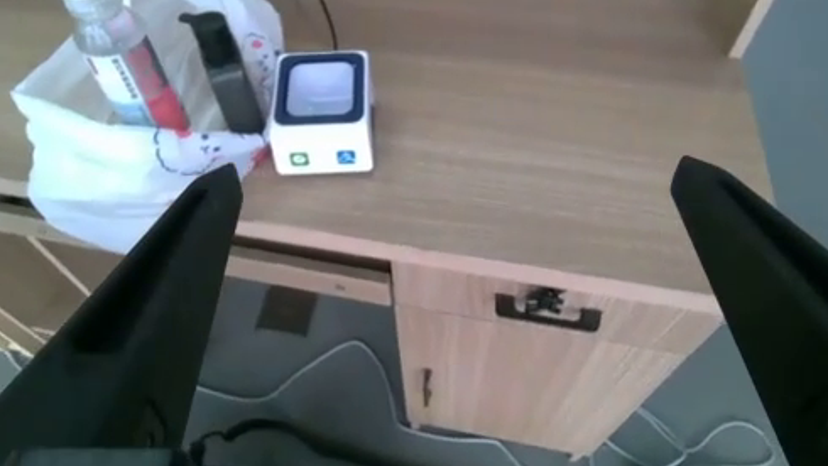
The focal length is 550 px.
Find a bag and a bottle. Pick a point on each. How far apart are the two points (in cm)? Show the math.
Bag: pixel (114, 169), depth ≈ 45.4 cm
Bottle: pixel (114, 43), depth ≈ 44.1 cm
Gap in the image plane ≈ 10.1 cm
Depth gap = 45.4 - 44.1 = 1.3 cm
Total distance = √(gap in the image plane² + depth gap²) = √(10.1² + 1.3²) = 10.2 cm
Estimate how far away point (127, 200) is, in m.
0.48
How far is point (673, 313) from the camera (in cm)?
53.4
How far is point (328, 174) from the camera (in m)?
0.56
